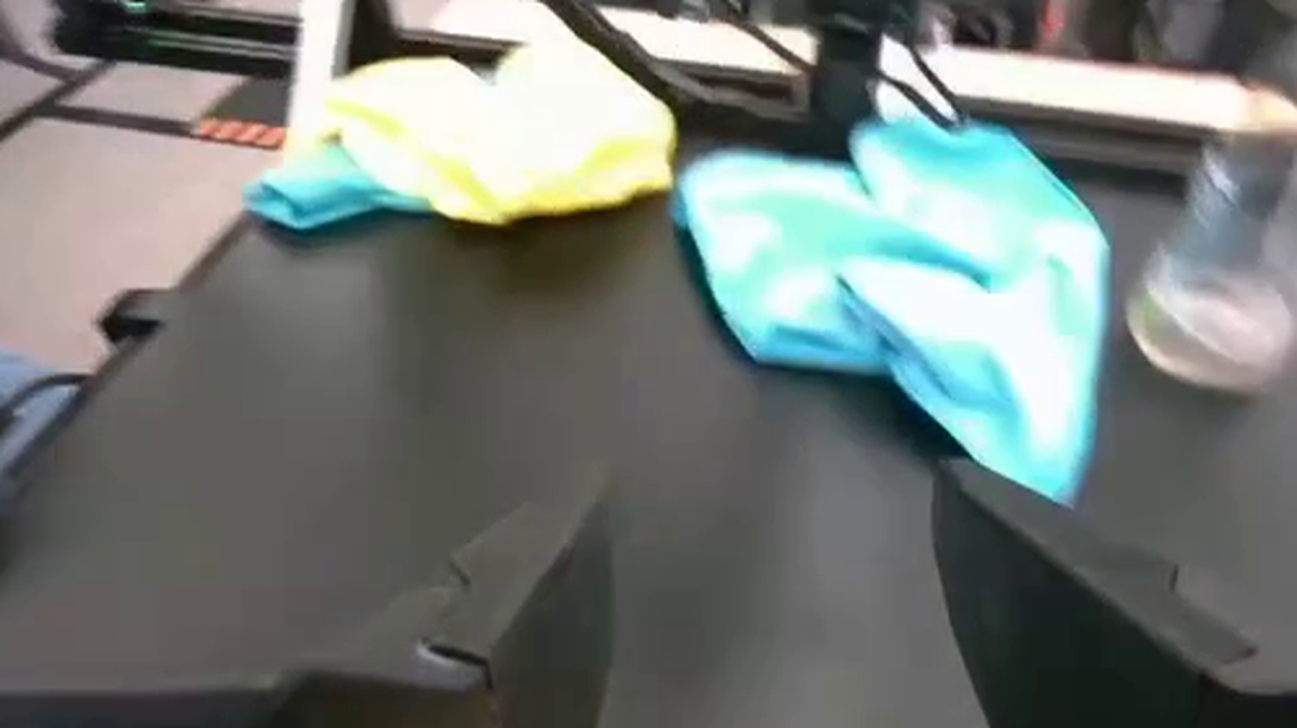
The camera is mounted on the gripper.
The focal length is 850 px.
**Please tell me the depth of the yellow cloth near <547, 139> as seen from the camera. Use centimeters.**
~49.8 cm

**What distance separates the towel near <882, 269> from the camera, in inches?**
~17.8 in

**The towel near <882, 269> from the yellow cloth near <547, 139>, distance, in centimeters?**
~21.0 cm

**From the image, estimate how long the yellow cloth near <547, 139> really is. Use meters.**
~0.206 m

